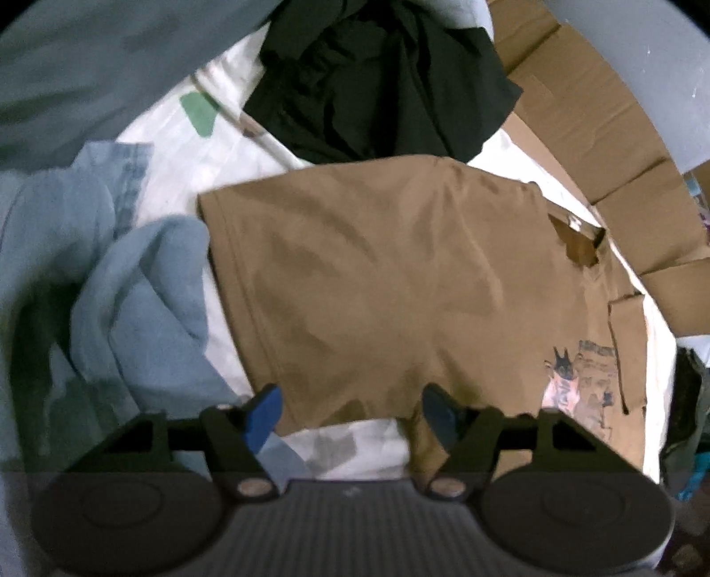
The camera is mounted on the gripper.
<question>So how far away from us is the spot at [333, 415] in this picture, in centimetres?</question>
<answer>20.2 cm.</answer>
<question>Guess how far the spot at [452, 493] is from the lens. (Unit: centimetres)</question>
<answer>5.5 cm.</answer>
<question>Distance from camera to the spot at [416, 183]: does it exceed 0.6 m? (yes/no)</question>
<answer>No.</answer>
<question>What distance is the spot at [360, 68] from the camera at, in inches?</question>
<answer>9.0 in.</answer>
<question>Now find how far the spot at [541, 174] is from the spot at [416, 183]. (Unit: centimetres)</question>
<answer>26.0 cm.</answer>
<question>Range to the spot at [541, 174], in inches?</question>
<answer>15.2 in.</answer>
